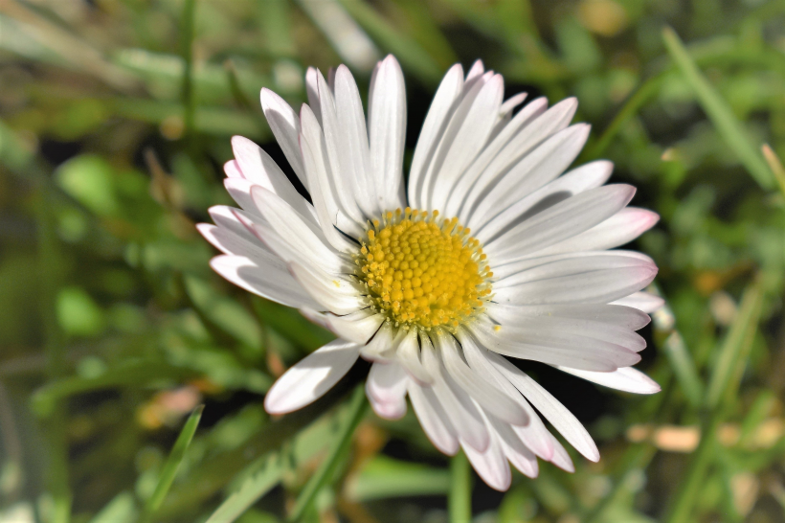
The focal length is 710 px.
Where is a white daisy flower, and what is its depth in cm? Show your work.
Position in the image: (444, 259)
Opposite edges: (234, 140), (659, 389)
Size in the image = sqrt((659 - 234)^2 + (389 - 140)^2) = 493 px
Real size ≈ 2.6 cm
Distance = focal length * real size / size in the image = 710 * 2.6 / 493 = 3.7 cm
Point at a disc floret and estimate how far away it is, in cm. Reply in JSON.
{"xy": [423, 269], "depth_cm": 3.8}
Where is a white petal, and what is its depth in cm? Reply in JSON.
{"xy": [578, 330], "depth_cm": 3.4}
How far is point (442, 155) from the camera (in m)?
0.040
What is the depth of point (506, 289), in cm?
4.0
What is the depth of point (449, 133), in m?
0.038
